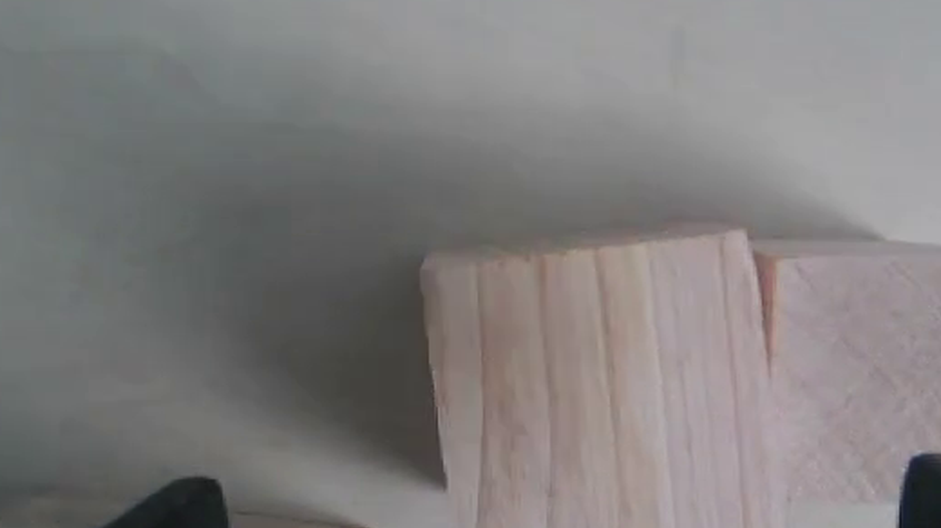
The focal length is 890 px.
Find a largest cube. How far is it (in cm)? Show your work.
Pixel: (598, 366)
Edges: (439, 432), (766, 389)
Size in the image = √((766 − 439)² + (432 − 389)²) = 330 px
Actual size ≈ 5.8 cm
Depth = focal length × actual size / size in the image = 890 × 5.8 / 330 = 15.6 cm
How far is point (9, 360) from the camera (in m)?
0.20
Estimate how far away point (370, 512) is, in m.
0.21
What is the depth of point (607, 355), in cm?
15.5
